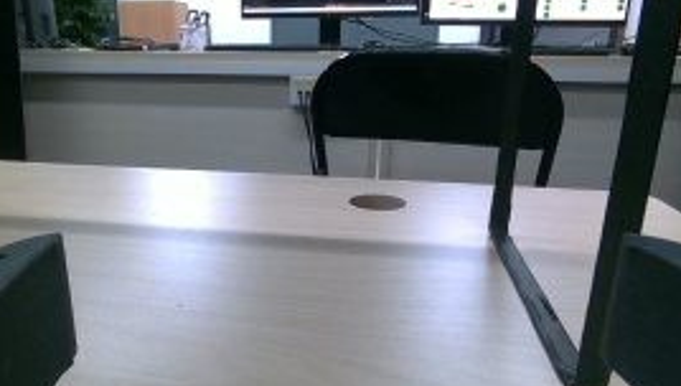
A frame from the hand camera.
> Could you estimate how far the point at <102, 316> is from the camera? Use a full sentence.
Relative to the camera, the point at <102, 316> sits at a depth of 0.32 m.
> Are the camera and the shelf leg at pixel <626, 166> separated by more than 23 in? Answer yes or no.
No.
